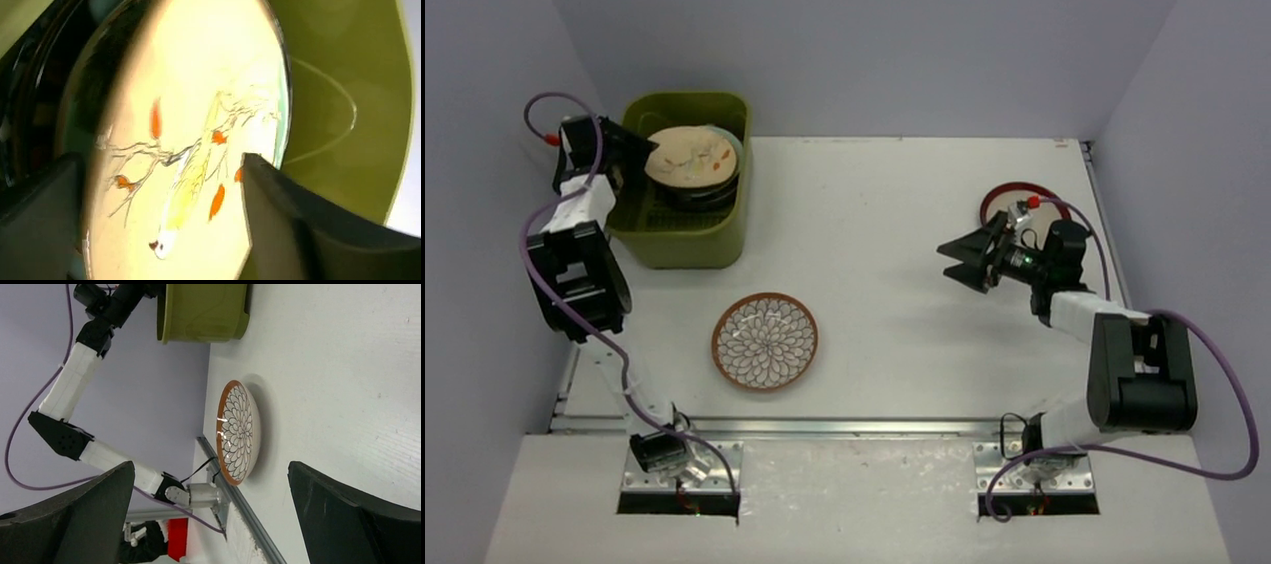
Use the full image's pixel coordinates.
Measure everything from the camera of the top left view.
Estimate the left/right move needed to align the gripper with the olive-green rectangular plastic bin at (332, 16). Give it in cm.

Right 10.9 centimetres

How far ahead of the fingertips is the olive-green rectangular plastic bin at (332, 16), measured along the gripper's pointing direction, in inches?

5.6 inches

